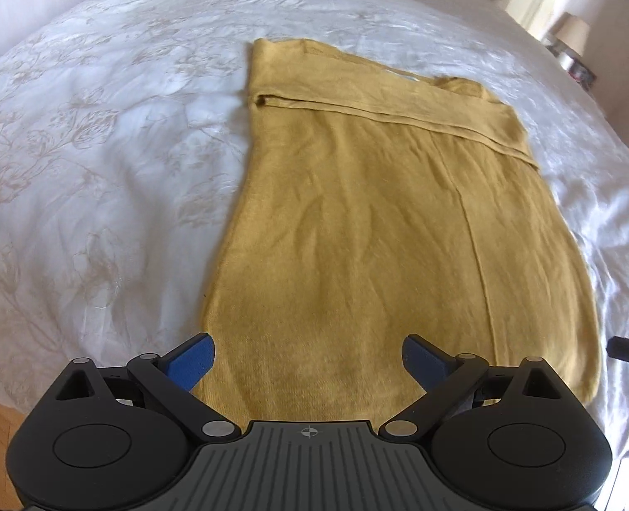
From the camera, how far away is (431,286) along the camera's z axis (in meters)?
0.212

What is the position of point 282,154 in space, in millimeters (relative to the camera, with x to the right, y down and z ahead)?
(-26, -84, 249)

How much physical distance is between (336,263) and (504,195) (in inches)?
8.59

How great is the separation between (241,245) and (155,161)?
11.8 centimetres

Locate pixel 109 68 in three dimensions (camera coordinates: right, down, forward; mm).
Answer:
(-266, -249, 283)

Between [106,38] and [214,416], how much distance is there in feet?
1.919

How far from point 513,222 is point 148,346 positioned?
0.332 metres

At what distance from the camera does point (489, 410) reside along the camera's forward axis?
0.060 metres

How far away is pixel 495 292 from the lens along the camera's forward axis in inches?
8.66

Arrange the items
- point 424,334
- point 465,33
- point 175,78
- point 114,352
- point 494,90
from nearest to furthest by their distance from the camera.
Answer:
point 114,352 < point 424,334 < point 175,78 < point 494,90 < point 465,33

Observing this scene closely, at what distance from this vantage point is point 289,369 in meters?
0.176

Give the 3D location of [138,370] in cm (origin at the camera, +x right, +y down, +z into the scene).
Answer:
(-5.4, 3.5, 7.9)

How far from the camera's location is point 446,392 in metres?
0.073

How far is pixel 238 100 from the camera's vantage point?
287mm

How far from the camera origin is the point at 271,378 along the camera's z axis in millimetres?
174

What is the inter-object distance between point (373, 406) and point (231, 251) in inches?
5.27

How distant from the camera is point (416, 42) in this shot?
18.11 inches

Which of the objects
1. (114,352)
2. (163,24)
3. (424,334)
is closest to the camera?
(114,352)

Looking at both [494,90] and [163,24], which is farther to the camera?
[494,90]

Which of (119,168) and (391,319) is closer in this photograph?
(391,319)

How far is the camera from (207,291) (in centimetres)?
17.9

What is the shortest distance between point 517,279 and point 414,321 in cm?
11.8

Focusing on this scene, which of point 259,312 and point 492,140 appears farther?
point 492,140
